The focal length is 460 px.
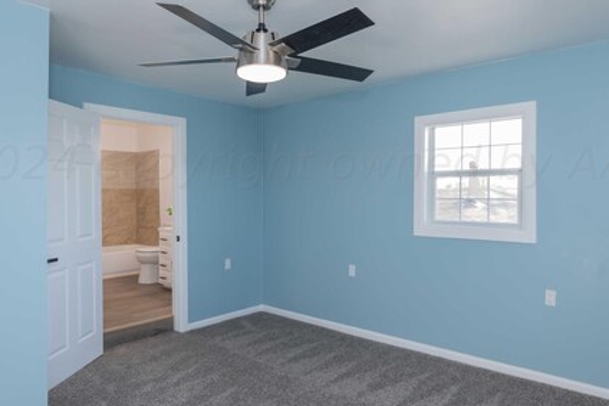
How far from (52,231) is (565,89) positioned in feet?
12.7

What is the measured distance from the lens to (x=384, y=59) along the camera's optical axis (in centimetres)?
356

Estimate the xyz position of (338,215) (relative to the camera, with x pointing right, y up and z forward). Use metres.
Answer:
(0.35, -0.12, 4.86)

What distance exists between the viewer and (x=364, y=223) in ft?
15.2

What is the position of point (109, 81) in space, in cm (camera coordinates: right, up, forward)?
(-176, 111, 405)

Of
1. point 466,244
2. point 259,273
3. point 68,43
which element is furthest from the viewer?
point 259,273

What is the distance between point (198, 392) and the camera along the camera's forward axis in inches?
132

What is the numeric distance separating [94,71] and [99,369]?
246 cm

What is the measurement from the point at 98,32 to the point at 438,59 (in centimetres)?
251

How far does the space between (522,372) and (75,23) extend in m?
4.01

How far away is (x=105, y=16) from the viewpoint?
8.71 ft

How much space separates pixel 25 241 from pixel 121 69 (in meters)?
1.82

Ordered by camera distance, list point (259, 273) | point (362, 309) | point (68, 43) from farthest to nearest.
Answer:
point (259, 273)
point (362, 309)
point (68, 43)

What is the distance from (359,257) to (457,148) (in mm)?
1437

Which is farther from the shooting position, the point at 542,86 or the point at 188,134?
the point at 188,134

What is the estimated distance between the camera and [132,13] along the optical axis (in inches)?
103

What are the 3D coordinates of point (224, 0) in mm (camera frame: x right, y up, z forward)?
(-432, 1098, 2411)

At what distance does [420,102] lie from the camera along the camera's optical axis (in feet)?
13.6

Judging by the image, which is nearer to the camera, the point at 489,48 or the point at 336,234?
the point at 489,48

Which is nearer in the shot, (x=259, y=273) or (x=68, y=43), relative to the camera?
(x=68, y=43)

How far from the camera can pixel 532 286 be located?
3618 mm

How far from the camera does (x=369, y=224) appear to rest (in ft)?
15.1

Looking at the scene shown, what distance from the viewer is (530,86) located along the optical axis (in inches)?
139
